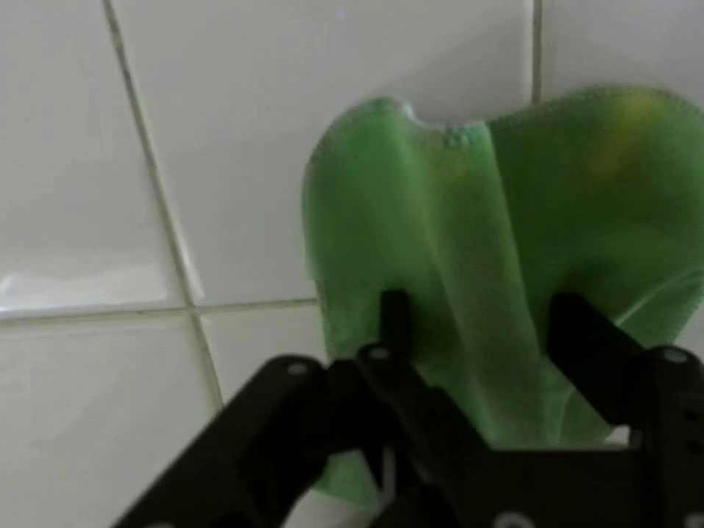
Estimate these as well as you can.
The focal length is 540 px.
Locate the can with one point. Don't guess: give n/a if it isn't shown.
n/a
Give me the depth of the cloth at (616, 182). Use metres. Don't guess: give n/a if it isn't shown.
0.139 meters.
